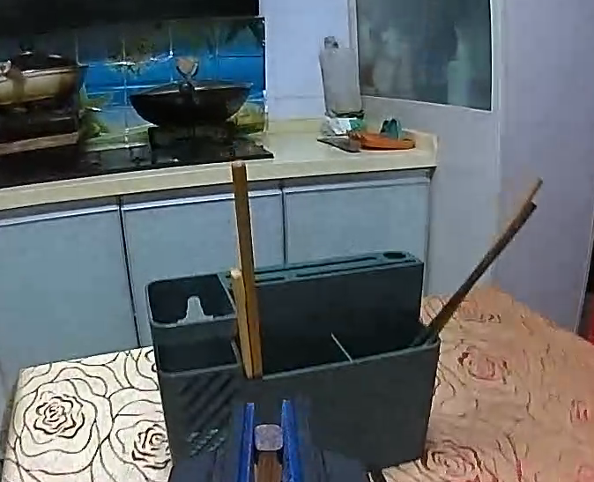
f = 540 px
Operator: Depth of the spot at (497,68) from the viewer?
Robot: 102 cm
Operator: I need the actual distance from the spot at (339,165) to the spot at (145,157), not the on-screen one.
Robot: 47 cm
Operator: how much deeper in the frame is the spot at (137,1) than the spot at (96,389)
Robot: 88 cm
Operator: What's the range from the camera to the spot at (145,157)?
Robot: 128 cm
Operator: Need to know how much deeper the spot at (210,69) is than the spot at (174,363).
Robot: 131 cm
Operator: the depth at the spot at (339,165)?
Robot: 126 cm
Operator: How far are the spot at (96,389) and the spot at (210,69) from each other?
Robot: 132 cm
